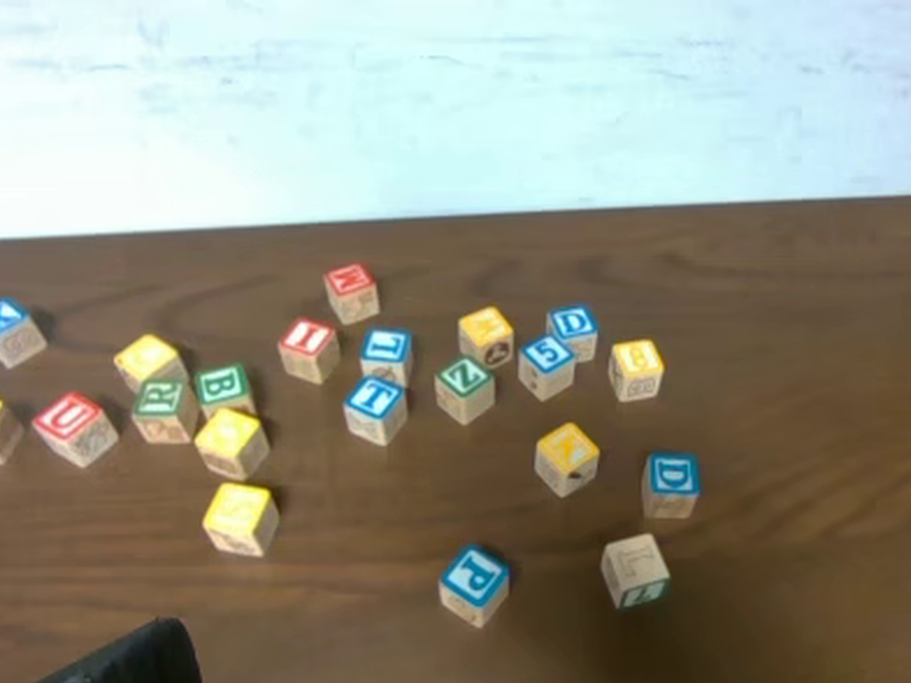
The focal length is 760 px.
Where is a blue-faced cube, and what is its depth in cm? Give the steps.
Pixel: (375, 403)
Opposite edges: (348, 395), (402, 422)
Size in the image = √((402 − 348)² + (422 − 395)²) = 60 px
Actual size ≈ 3.9 cm
Depth = focal length × actual size ÷ size in the image = 760 × 3.9 ÷ 60 = 49.4 cm
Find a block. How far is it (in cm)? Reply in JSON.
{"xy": [3, 326], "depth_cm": 50.6}
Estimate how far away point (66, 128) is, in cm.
54.0
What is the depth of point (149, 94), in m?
0.532
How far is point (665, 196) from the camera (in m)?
0.685
